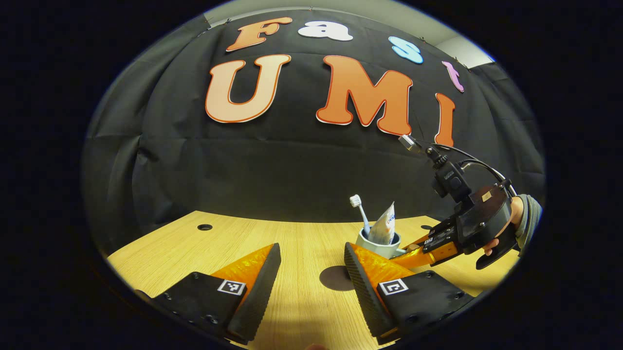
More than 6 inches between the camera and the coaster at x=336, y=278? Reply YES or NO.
YES
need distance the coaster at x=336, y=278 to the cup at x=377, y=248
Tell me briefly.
Estimated: 5.7 inches.
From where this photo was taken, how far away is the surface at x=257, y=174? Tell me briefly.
20.0 inches, roughly.
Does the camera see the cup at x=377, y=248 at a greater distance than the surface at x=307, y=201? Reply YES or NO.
NO
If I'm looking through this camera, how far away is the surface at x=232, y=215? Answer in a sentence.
It's 22.0 inches away.
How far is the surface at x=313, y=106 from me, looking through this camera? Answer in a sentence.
Its depth is about 17.5 inches.
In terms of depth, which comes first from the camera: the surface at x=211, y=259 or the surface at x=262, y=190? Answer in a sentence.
The surface at x=211, y=259 is closer.
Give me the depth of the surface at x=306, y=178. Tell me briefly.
Looks like 21.1 inches.
